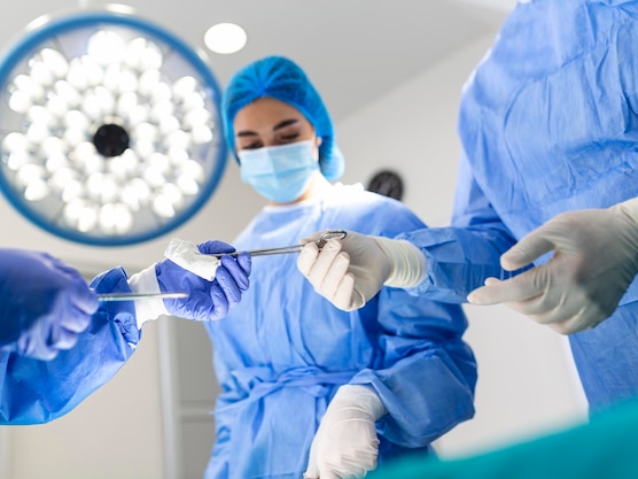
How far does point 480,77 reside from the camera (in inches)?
61.8

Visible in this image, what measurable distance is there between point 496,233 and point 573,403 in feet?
4.38

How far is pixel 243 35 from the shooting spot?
2.98 meters

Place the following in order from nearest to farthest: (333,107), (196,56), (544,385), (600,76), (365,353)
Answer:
(196,56) → (600,76) → (365,353) → (544,385) → (333,107)

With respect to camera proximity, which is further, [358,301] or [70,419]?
[70,419]

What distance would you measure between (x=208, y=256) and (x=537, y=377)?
1.88 meters

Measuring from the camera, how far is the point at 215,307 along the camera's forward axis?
1.21 meters

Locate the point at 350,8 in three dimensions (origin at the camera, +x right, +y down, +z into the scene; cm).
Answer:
(12, -88, 291)

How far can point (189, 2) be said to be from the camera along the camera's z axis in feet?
9.15

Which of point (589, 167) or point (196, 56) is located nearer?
point (196, 56)

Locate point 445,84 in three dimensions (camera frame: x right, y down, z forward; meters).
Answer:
(0.53, -0.65, 3.21)

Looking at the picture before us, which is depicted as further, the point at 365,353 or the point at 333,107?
the point at 333,107

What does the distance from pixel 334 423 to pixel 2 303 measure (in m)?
0.66

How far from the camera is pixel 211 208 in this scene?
3.45 m

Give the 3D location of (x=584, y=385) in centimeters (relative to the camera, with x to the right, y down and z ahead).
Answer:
(48, 27, 140)

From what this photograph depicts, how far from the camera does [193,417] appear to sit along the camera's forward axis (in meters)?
3.13

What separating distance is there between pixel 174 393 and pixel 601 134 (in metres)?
2.20

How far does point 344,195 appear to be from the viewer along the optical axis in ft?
5.75

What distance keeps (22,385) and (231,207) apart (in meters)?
2.44

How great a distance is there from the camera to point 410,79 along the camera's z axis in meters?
3.33

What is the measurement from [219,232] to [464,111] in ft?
6.58

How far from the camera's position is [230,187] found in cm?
355

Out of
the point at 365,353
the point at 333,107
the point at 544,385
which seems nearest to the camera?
the point at 365,353
